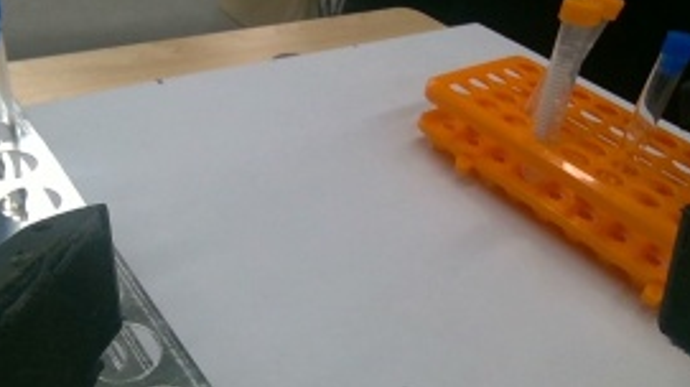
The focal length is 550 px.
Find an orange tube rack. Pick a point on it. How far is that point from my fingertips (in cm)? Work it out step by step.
Where the fingertips would meet: at (379, 223), depth ≈ 11.2 cm
Orange tube rack: at (607, 189), depth ≈ 31.1 cm
Ahead = object depth − fingertip depth = 31.1 − 11.2 = 19.9 cm
Right of the fingertips ≈ 14.6 cm
Down from the fingertips ≈ -1.6 cm
Straight-line distance = √(ahead² + right² + down²) = √(19.9² + 14.6² + (-1.6)²) = 24.7 cm
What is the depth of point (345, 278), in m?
0.29
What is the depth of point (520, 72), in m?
0.42
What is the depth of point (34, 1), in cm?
207.5
